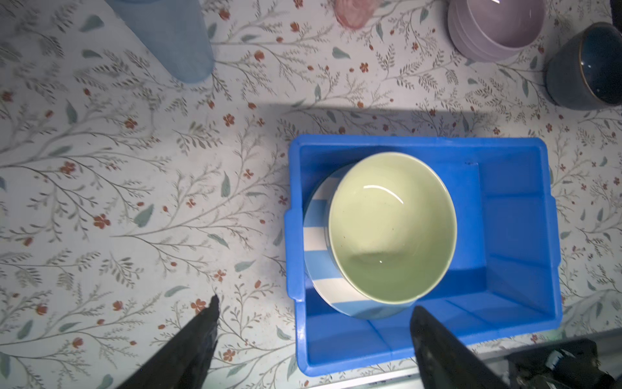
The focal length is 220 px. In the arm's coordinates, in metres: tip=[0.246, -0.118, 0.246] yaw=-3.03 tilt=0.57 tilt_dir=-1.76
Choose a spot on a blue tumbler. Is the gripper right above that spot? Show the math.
Blue tumbler: at (167, 23)
Going straight down, the gripper lands at: (284, 257)
Error right in the image ≈ -0.113 m
Error up in the image ≈ 0.210 m
Image right, in the arm's axes = (cos(yaw), sin(yaw)) = (cos(-3.03), sin(-3.03)) = (-0.994, -0.111)
Image up, in the arm's axes = (-sin(yaw), cos(yaw)) = (0.111, -0.994)
Move = error right × image right + error up × image up = -0.113 × (-0.994, -0.111) + 0.210 × (0.111, -0.994) = (0.136, -0.196) m
New position = tip + move = (0.246, -0.118) + (0.136, -0.196) = (0.382, -0.314) m
Length of the move = √(0.136² + (-0.196)²) = 0.239 m
Lined up (within 0.02 m)? 0.239 ≥ 0.02, so no
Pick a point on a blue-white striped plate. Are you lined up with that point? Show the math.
Blue-white striped plate: at (333, 287)
Going straight down, the gripper lands at: (284, 257)
Error right in the image ≈ 0.069 m
Error up in the image ≈ -0.048 m
Image right, in the arm's axes = (cos(yaw), sin(yaw)) = (cos(-3.03), sin(-3.03)) = (-0.994, -0.111)
Image up, in the arm's axes = (-sin(yaw), cos(yaw)) = (0.111, -0.994)
Move = error right × image right + error up × image up = 0.069 × (-0.994, -0.111) + (-0.048) × (0.111, -0.994) = (-0.074, 0.040) m
New position = tip + move = (0.246, -0.118) + (-0.074, 0.040) = (0.172, -0.078) m
Length of the move = √((-0.074)² + 0.040²) = 0.084 m
Lined up (within 0.02 m)? 0.084 ≥ 0.02, so no
